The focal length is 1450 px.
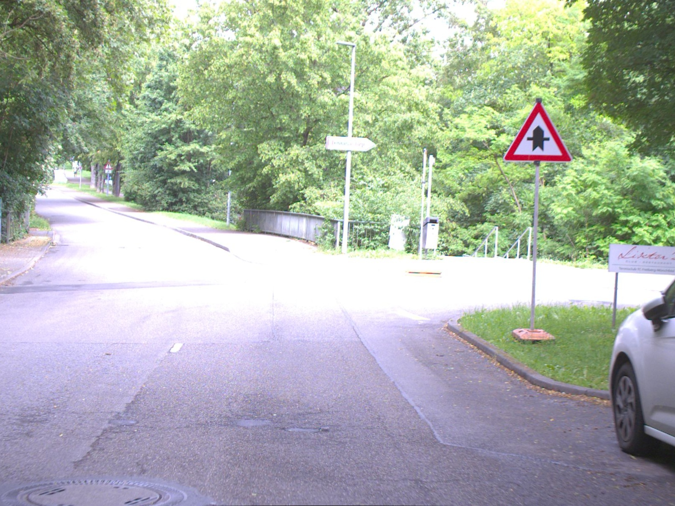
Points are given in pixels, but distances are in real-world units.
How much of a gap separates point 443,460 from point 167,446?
177 centimetres

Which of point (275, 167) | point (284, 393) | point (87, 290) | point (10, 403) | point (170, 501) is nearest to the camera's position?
point (170, 501)

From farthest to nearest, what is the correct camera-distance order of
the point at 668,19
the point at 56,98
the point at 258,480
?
the point at 56,98
the point at 668,19
the point at 258,480

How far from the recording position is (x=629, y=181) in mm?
46065

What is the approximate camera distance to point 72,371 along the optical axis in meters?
13.7

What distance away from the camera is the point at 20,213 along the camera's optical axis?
1762 inches

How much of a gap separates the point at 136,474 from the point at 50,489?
73 cm

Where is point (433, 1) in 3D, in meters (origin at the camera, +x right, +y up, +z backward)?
(4.87, 12.68, -73.50)

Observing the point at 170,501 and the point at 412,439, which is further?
the point at 412,439

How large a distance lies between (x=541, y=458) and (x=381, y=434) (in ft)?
4.35

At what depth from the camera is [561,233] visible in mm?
51143

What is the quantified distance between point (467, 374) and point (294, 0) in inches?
1724

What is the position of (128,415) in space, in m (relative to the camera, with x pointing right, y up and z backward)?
(-1.55, -1.20, -10.75)

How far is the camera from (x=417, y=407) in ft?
38.3

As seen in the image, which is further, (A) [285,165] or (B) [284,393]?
(A) [285,165]

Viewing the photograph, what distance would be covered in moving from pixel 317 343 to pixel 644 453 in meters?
8.95

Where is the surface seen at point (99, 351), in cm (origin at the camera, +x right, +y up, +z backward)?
(-260, -107, -1576)

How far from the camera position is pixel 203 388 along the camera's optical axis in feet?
41.1

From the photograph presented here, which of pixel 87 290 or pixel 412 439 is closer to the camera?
pixel 412 439

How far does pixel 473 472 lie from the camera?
866 cm

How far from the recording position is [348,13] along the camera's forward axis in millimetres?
59743

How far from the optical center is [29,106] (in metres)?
43.2

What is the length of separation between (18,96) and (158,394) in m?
32.6
